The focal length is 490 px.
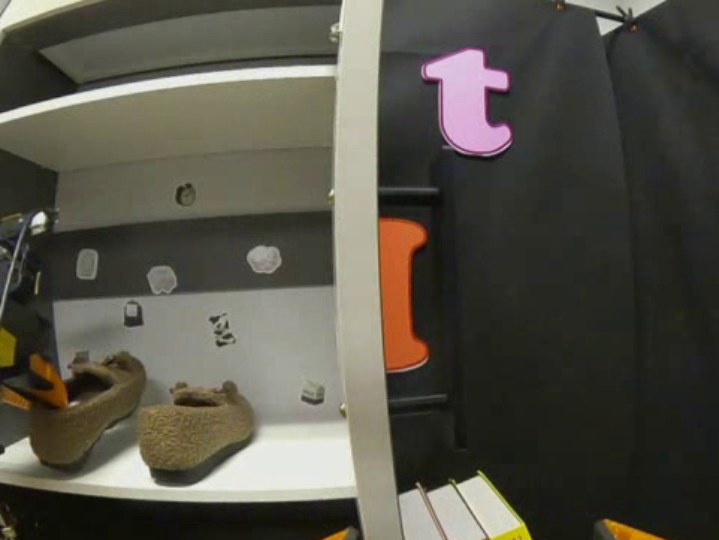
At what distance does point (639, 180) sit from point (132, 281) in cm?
104.1

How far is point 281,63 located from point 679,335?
0.958 m

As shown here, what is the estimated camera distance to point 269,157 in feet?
2.436

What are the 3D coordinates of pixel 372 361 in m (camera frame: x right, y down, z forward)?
(0.004, 0.036, 0.166)

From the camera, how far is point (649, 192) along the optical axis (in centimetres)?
91.0

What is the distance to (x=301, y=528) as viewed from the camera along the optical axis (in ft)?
2.033

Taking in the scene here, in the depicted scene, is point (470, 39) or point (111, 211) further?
point (470, 39)

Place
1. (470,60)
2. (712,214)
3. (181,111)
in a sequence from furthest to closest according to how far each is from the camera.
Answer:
(470,60)
(712,214)
(181,111)

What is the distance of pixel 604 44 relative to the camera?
101.1 cm

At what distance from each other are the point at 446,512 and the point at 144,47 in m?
0.842

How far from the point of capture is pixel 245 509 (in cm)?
65.8

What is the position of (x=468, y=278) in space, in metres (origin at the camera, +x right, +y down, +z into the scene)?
(0.199, 0.018, 0.858)

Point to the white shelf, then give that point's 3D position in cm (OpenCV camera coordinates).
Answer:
[257,473], at (-12.0, 24.1, 46.6)

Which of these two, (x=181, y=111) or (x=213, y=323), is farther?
(x=213, y=323)

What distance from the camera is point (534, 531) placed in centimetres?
82.6

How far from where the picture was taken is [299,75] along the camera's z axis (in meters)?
0.474

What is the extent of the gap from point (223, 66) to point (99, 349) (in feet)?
1.805

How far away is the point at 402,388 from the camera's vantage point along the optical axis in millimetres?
800
